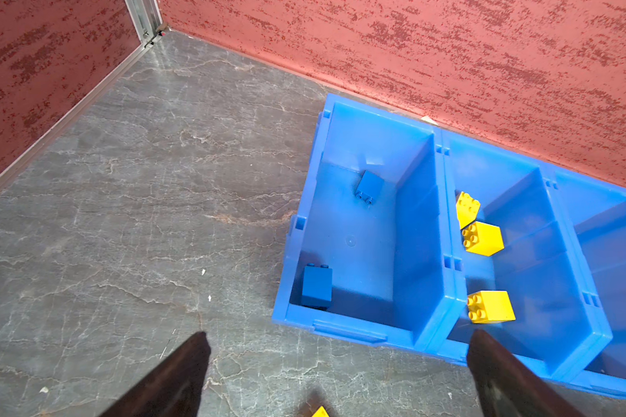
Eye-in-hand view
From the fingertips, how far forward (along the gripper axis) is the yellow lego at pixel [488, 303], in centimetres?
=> 16.9 centimetres
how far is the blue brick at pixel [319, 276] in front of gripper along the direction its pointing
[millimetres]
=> 161 millimetres
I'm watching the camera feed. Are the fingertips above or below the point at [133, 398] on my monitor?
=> above
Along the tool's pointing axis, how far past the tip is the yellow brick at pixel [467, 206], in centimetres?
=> 27.3 centimetres
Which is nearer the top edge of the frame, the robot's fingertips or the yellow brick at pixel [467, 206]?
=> the yellow brick at pixel [467, 206]
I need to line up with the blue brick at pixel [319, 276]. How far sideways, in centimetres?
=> 1.8 centimetres left
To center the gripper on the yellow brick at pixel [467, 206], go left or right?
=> right
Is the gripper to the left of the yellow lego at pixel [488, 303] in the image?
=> yes
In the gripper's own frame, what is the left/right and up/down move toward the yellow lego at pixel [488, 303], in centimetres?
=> 18.6 centimetres right, 16.7 centimetres down
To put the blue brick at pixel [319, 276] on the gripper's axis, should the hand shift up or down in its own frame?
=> down
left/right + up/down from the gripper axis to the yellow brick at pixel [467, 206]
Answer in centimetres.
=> 19.2 centimetres right, 9.7 centimetres down
